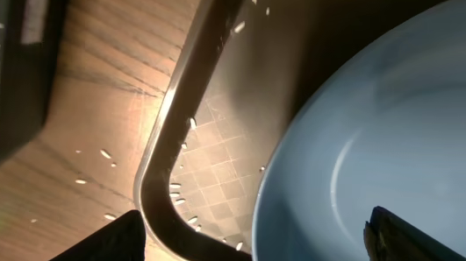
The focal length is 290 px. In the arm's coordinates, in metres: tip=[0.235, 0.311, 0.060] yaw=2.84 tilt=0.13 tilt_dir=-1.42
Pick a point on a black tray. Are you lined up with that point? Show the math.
Black tray: at (242, 91)
Where the gripper would land: (258, 153)
Gap right in the image ≈ -0.009 m
Gap up in the image ≈ 0.035 m
Image right, in the arm's axes = (cos(yaw), sin(yaw)) = (cos(2.84), sin(2.84)) = (-0.955, 0.297)
Image up, in the arm's axes = (-sin(yaw), cos(yaw)) = (-0.297, -0.955)
Move = gap right × image right + gap up × image up = -0.009 × (-0.955, 0.297) + 0.035 × (-0.297, -0.955) = (-0.002, -0.036) m
Goal = tip + move = (0.235, 0.311) + (-0.002, -0.036) = (0.233, 0.275) m
Distance to move = √((-0.002)² + (-0.036)²) = 0.036 m
Lined up (within 0.02 m)? 0.036 ≥ 0.02, so no
